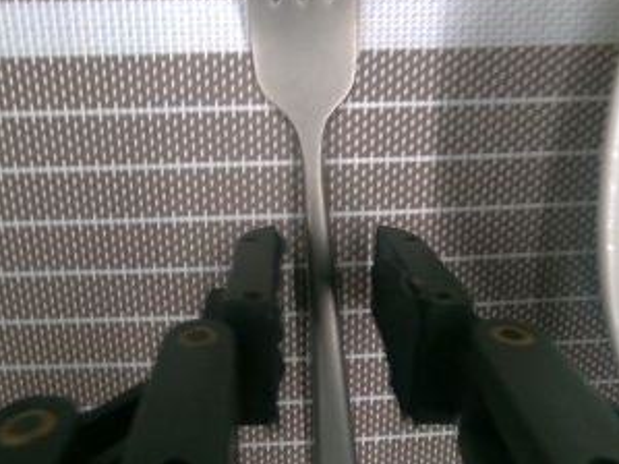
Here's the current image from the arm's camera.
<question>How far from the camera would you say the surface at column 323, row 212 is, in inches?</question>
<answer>4.3 inches</answer>
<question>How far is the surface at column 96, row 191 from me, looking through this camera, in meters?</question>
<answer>0.105 meters</answer>
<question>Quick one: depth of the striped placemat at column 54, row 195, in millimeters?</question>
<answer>104 millimeters</answer>
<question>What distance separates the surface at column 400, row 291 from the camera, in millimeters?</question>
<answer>79 millimeters</answer>
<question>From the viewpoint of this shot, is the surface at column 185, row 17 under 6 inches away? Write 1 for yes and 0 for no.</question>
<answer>1</answer>
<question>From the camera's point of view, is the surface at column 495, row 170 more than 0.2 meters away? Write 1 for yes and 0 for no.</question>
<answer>0</answer>
